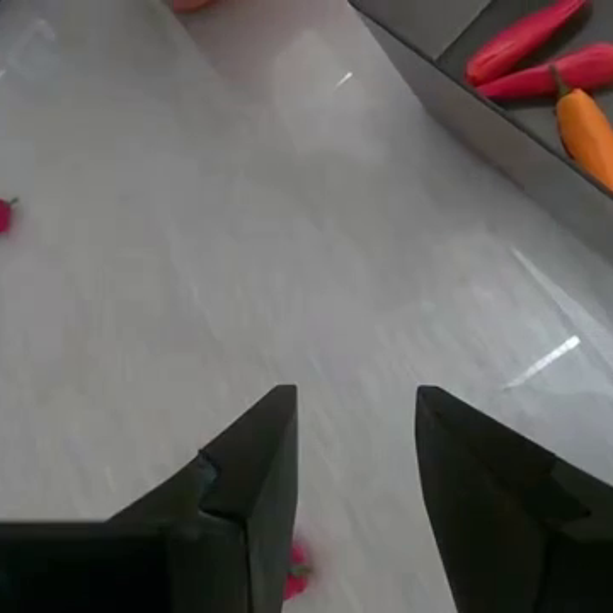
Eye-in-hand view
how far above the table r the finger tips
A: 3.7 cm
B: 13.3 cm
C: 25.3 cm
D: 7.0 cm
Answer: B
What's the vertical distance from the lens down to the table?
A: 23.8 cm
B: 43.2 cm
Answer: A
